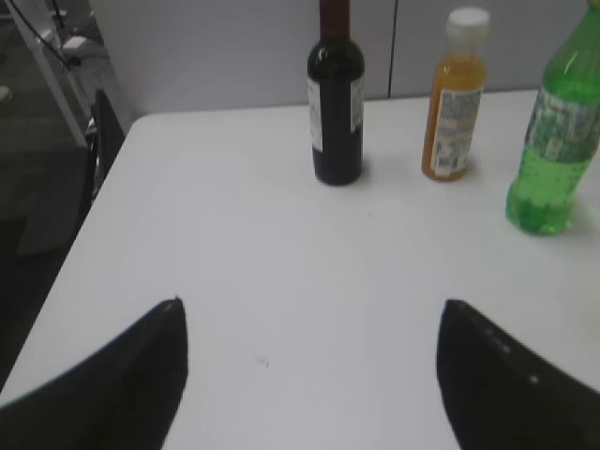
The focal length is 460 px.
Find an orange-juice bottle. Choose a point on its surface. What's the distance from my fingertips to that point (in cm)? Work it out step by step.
Where the fingertips would meet: at (311, 336), depth ≈ 12.0 cm
Orange-juice bottle: at (461, 72), depth ≈ 44.1 cm
Forward = object depth − fingertip depth = 44.1 − 12.0 = 32.1 cm
Right of the fingertips ≈ 14.9 cm
Down from the fingertips ≈ -16.5 cm
Total distance = √(forward² + right² + down²) = √(32.1² + 14.9² + (-16.5)²) = 39.0 cm
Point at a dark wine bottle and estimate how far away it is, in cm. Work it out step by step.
Pixel: (336, 61)
Edge pixels: (308, 92), (363, 92)
Size in the image = 363 − 308 = 55 px
Real size ≈ 5.6 cm
Distance = focal length × real size ÷ size in the image = 460 × 5.6 ÷ 55 = 46.8 cm
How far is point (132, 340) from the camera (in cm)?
9.4
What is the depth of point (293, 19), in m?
0.60
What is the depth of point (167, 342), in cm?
10.3
